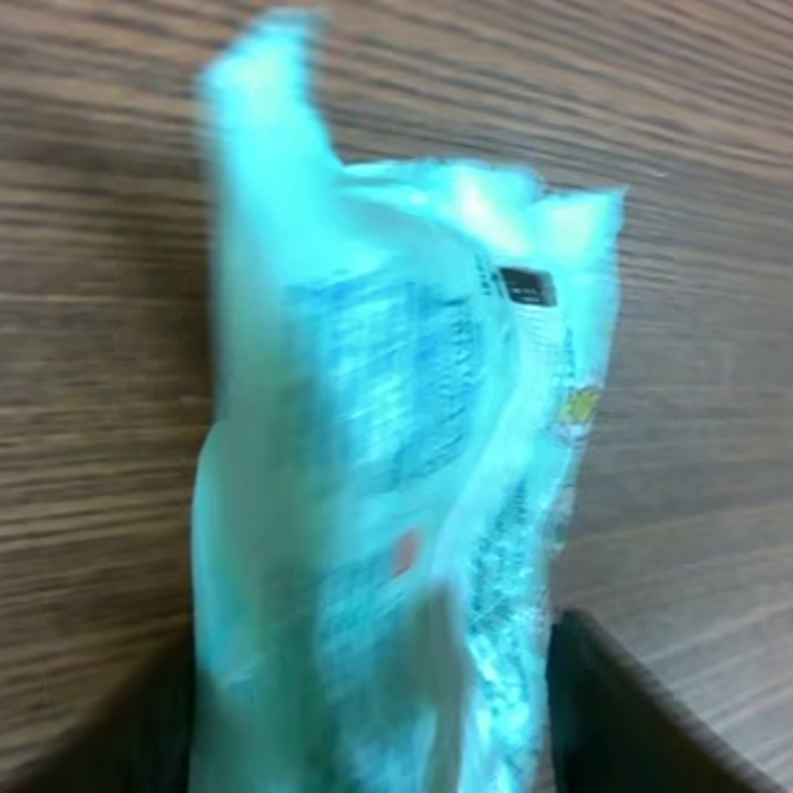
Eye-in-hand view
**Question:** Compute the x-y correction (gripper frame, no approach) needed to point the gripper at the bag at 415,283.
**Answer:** 4 millimetres to the right and 44 millimetres up

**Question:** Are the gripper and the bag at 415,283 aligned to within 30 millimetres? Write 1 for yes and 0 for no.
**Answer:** 0

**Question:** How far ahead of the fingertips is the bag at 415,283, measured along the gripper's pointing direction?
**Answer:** 21 millimetres

